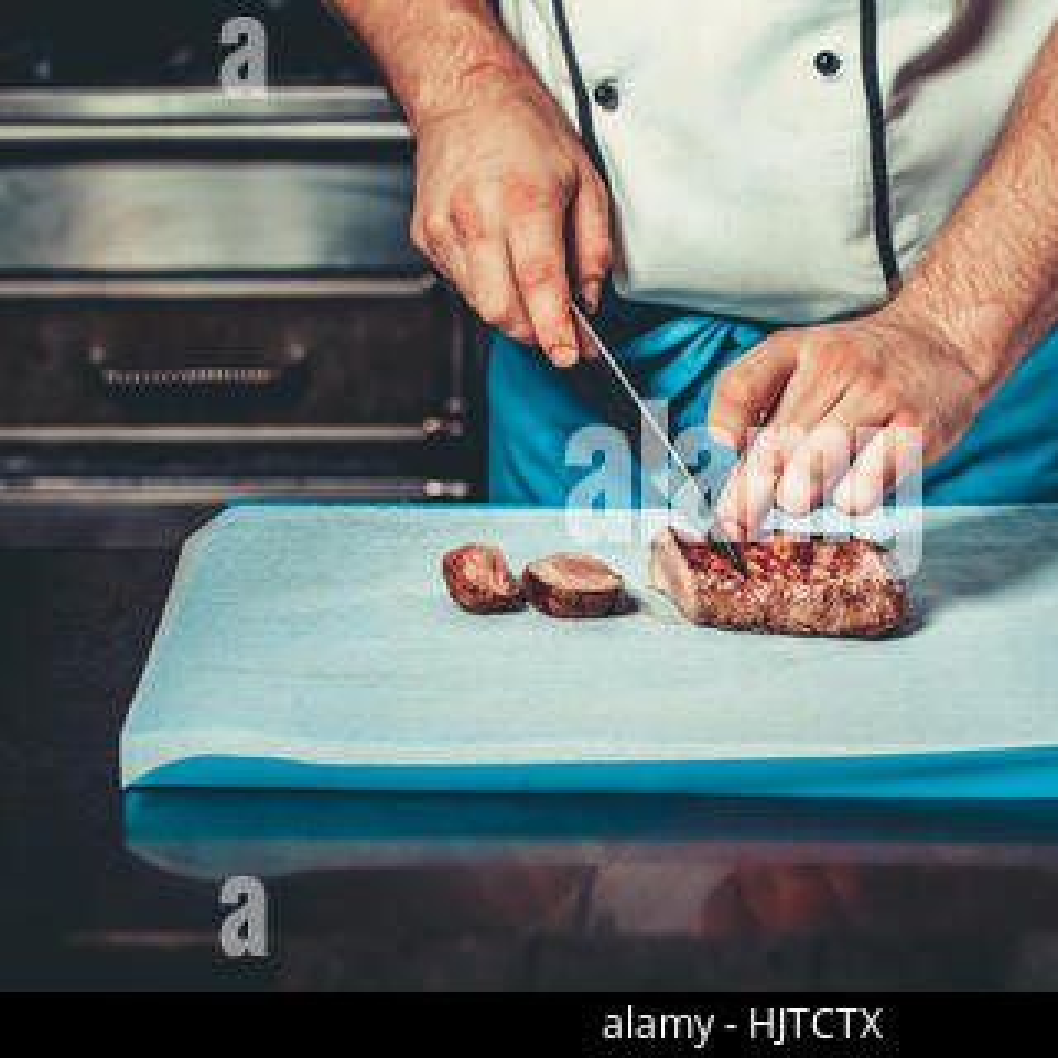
The piece of meat @ <785, 583> and the blue apron @ <1006, 451>: which one is nearer to the camera?
piece of meat

Give me a length estimate for the piece of meat @ <785, 583>. Give it in meters. Just the number.
0.12

